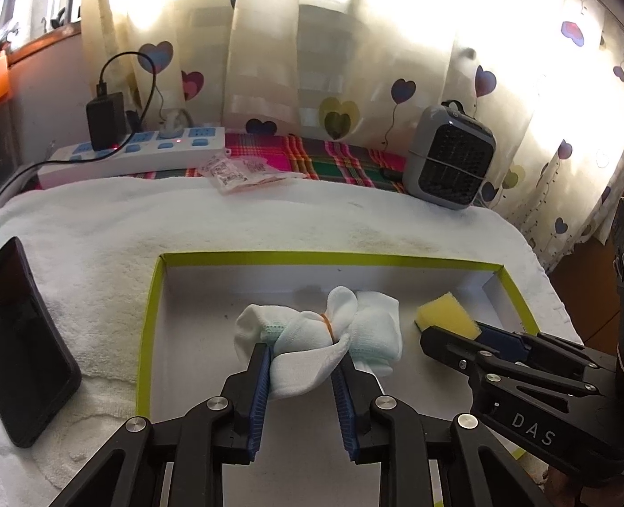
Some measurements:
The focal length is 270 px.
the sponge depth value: 15.7 cm
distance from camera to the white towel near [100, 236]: 16.9 cm
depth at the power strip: 24.8 cm
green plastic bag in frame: N
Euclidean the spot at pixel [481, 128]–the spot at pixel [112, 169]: 44.2 cm
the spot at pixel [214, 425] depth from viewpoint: 6.3 cm
